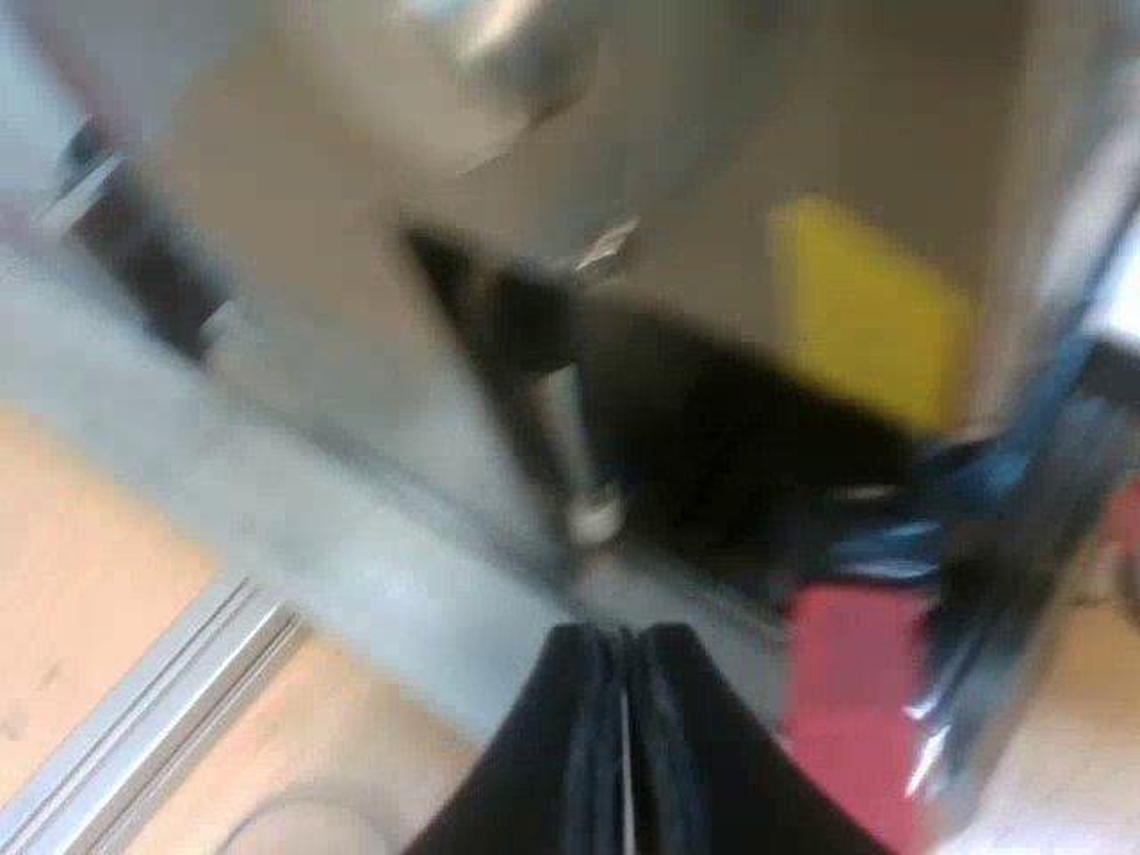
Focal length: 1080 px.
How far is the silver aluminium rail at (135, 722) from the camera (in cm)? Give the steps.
True size ≈ 3.8 cm
Endpoints: (107, 696), (188, 771)
Size in the image = √((188 − 107)² + (771 − 696)²) = 110 px
Distance from the camera = focal length × true size ÷ size in the image = 1080 × 3.8 ÷ 110 = 37.3 cm
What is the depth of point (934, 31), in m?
0.113
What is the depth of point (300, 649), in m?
0.410
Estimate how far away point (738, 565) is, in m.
0.340
